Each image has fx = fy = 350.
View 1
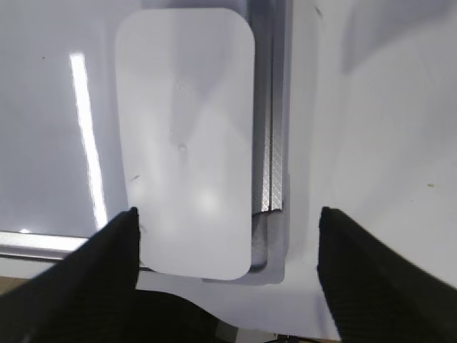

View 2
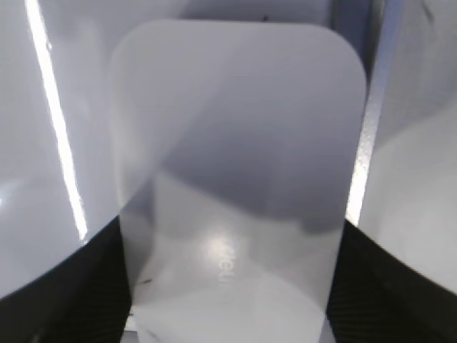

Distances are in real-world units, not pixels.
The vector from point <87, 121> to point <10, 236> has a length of 3 inches.
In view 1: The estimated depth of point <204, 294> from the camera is 9 inches.
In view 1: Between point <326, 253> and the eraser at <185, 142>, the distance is 3 inches.
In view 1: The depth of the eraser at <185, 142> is 6 inches.
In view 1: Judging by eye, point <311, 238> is 8 inches from the camera.
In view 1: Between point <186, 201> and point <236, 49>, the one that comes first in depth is point <236, 49>.
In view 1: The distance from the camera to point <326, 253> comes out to 4 inches.
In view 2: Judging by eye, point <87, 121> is 5 inches from the camera.
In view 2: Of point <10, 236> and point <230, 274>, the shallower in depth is point <230, 274>.
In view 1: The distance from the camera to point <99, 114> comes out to 8 inches.
